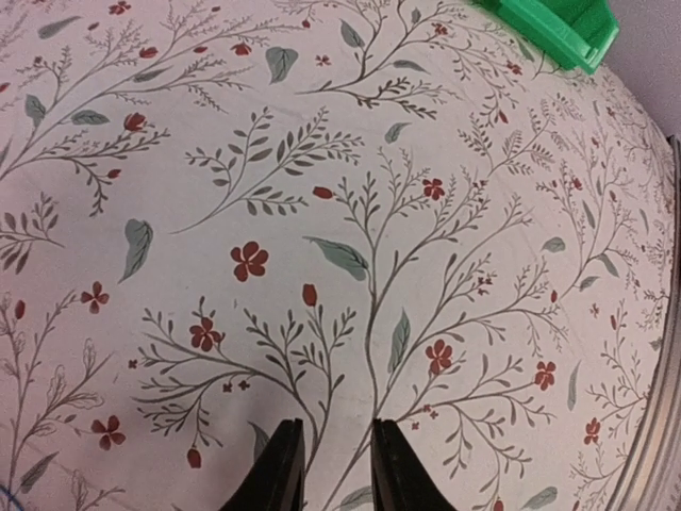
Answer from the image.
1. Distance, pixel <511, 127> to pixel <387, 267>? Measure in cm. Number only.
15.5
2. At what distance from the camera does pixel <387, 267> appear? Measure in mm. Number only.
166
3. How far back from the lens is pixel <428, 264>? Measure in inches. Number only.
6.8
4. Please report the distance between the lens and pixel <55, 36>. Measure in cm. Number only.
15.6
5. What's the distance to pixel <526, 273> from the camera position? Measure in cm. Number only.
19.0
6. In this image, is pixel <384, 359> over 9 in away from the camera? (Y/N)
N
